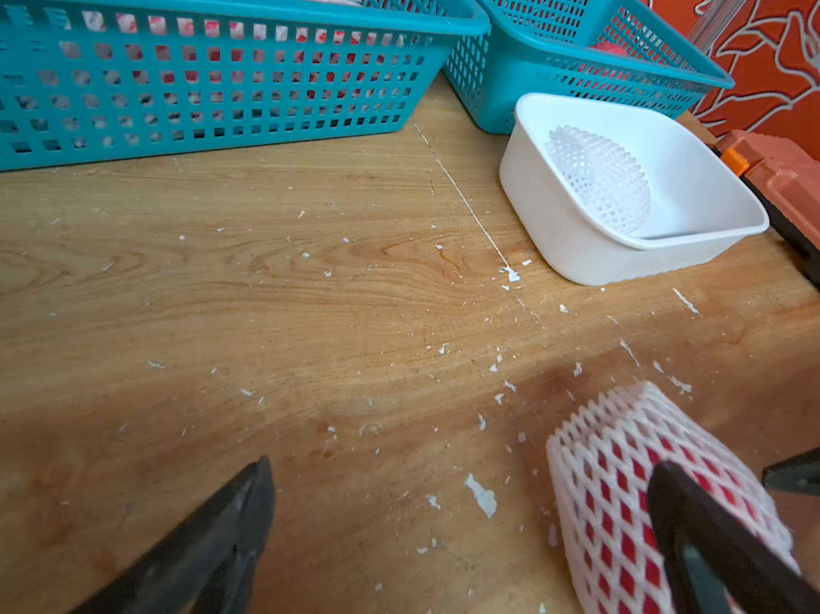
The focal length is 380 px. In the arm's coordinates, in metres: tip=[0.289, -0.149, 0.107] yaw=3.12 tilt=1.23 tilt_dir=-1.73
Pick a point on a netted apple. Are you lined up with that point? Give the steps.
Netted apple: at (607, 465)
Where the gripper would land if lowered vertically: (390, 541)
Error right in the picture ≈ 0.090 m
Error up in the picture ≈ 0.027 m
Picture right, in the arm's axes = (cos(yaw), sin(yaw)) = (cos(3.12), sin(3.12)) = (-1.000, 0.022)
Picture up, in the arm's axes = (-sin(yaw), cos(yaw)) = (-0.022, -1.000)
Move = error right * picture right + error up * picture up = 0.090 * (-1.000, 0.022) + 0.027 * (-0.022, -1.000) = (-0.091, -0.025) m
Goal = tip + move = (0.289, -0.149) + (-0.091, -0.025) = (0.198, -0.174) m
Distance to move = sqrt((-0.091)^2 + (-0.025)^2) = 0.094 m
Lined up (within 0.02 m)? 0.094 >= 0.02, so no
